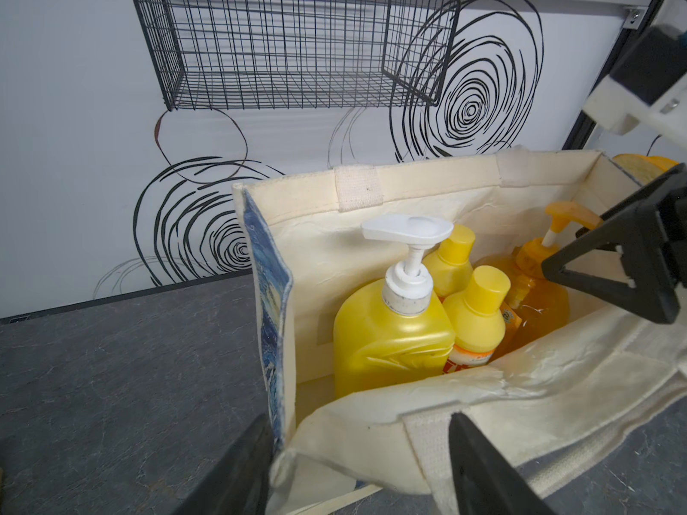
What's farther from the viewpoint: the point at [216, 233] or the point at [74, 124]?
point at [216, 233]
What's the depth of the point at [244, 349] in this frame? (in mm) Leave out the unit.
437
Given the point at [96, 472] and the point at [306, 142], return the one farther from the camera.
point at [306, 142]
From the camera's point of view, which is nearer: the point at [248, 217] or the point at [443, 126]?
point at [248, 217]
